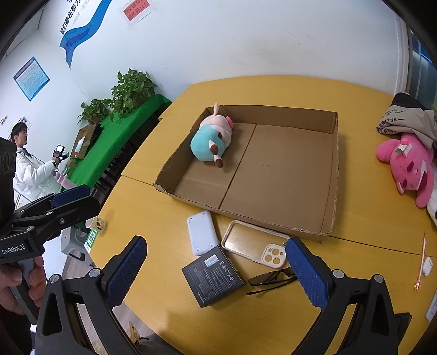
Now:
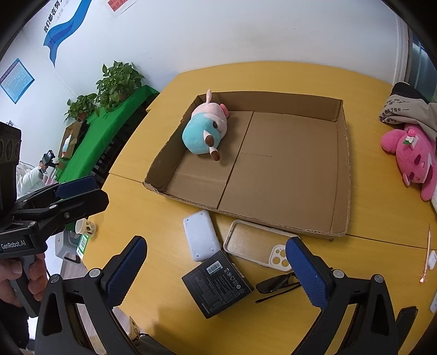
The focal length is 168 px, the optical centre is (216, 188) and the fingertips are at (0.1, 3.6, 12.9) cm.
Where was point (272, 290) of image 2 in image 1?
[262, 283]
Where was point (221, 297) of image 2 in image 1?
[215, 287]
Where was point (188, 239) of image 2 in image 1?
[190, 236]
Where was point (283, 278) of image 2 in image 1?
[274, 274]
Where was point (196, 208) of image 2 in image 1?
[199, 208]
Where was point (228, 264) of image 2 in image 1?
[224, 258]
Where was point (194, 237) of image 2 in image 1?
[196, 234]
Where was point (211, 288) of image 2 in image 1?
[207, 279]
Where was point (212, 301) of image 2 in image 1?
[206, 291]
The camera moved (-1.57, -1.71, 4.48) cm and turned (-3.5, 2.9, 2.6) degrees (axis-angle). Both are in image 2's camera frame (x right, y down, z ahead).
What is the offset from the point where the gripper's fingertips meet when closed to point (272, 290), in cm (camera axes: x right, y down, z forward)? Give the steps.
Same point in image 1: (262, 283)
Lens distortion: too large to triangulate
Estimated depth ≈ 24.5 cm
Right of the camera ≈ 10.0 cm
Down from the camera ≈ 18.0 cm
From the fingertips = (right, down, depth) - fingertips = (10.0, 18.0, 24.5) - (0.1, 3.6, 12.9) = (9.9, 14.4, 11.6) cm
Between the fingers? no
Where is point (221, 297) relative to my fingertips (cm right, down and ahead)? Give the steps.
Same point in image 1: (215, 287)
Lens distortion: too large to triangulate
Estimated depth ≈ 24.6 cm
Right of the camera ≈ 0.9 cm
Down from the camera ≈ 18.9 cm
From the fingertips = (right, down, depth) - fingertips = (0.9, 18.9, 24.6) - (0.1, 3.6, 12.9) = (0.8, 15.3, 11.7) cm
Between the fingers? no
